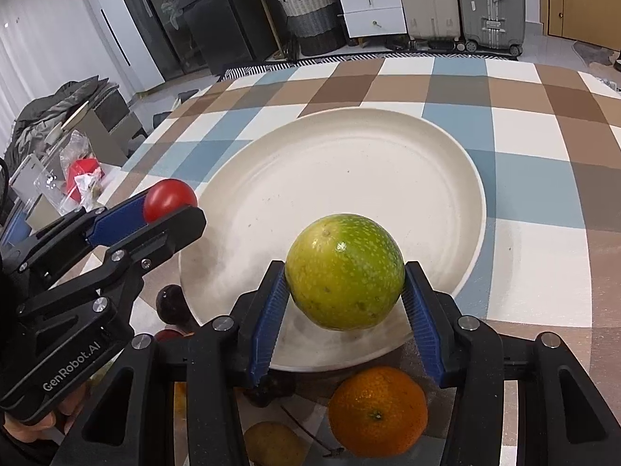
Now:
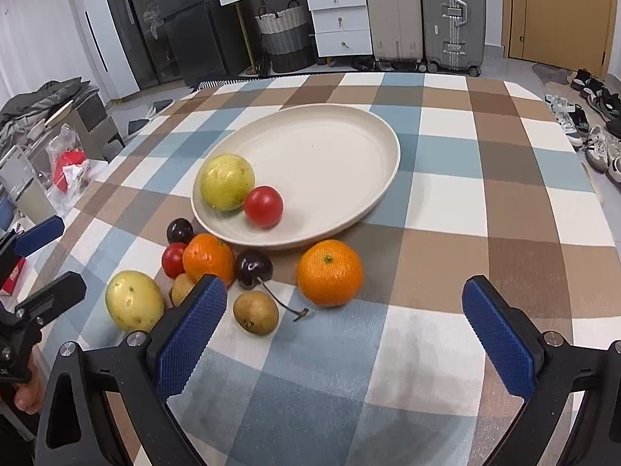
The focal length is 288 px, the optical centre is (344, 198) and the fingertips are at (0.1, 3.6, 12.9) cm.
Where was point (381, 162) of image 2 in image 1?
[452, 202]
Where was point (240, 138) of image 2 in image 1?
[254, 154]
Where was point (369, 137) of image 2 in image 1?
[428, 159]
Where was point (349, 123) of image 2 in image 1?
[398, 135]
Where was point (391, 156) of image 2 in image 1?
[468, 196]
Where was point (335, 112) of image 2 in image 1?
[378, 119]
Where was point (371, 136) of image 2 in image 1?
[430, 157]
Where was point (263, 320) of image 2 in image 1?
out of view
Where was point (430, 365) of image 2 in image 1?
out of view
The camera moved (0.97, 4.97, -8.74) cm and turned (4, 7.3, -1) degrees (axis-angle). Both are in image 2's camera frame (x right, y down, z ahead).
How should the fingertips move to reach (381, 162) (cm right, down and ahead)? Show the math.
In image 1: (452, 202)
Lens distortion: small
With the camera's turn undone = (452, 202) rotated by (-4, -7.3, 1) degrees = (412, 223)
Shift in y = 223 − 162 = 61 px
Pixels from centre = 223 − 198 = 25 px
Depth = (focal length × move down − pixels from centre × move ahead) ÷ shift = (288 × 4.97 − 25 × (-8.74)) ÷ 61 = (1431.36 − (-218.5)) ÷ 61 = 1649.86 ÷ 61 = 27.0 cm
Right of the camera = (x − centre x) × depth ÷ focal length = (381 − 344) × 27.0 ÷ 288 = 3.5 cm
Down from the camera = (y − centre y) × depth ÷ focal length = (162 − 198) × 27.0 ÷ 288 = -3.4 cm
Offset = (right, down, depth) − fingertips = (3.5, -3.4, 27.0) − (0.1, 3.6, 12.9) = (3.4, -7.0, 14.1) cm
Is that point where the fingertips would close? no
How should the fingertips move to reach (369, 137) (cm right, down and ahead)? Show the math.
In image 1: (428, 159)
Lens distortion: small
With the camera's turn undone = (428, 159) rotated by (-4, -7.3, 1) degrees = (389, 181)
Shift in y = 181 − 137 = 44 px
Pixels from centre = 181 − 198 = -17 px
Depth = (focal length × move down − pixels from centre × move ahead) ÷ shift = (288 × 4.97 − (-17) × (-8.74)) ÷ 44 = (1431.36 − 148.58) ÷ 44 = 1282.78 ÷ 44 = 29.2 cm
Right of the camera = (x − centre x) × depth ÷ focal length = (369 − 344) × 29.2 ÷ 288 = 2.5 cm
Down from the camera = (y − centre y) × depth ÷ focal length = (137 − 198) × 29.2 ÷ 288 = -6.2 cm
Offset = (right, down, depth) − fingertips = (2.5, -6.2, 29.2) − (0.1, 3.6, 12.9) = (2.4, -9.8, 16.3) cm
Is that point where the fingertips would close? no
